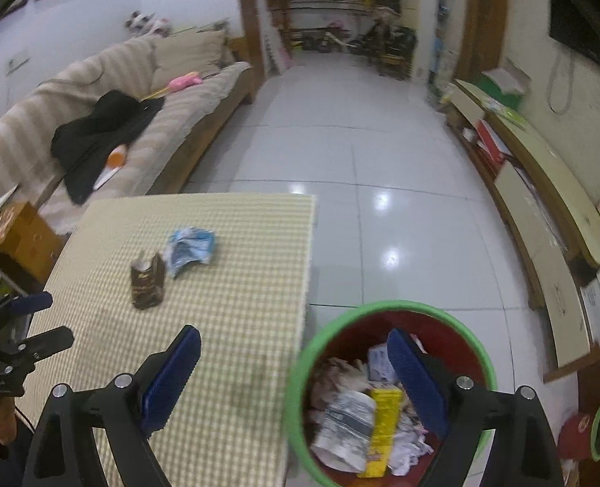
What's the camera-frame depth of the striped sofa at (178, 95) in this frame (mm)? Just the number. 1101
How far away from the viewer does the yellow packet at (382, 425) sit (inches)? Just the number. 9.3
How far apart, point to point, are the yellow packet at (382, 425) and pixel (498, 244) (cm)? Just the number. 108.1
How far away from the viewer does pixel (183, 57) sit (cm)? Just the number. 117.8
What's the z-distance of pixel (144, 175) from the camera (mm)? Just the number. 684
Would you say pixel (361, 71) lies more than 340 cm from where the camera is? No.
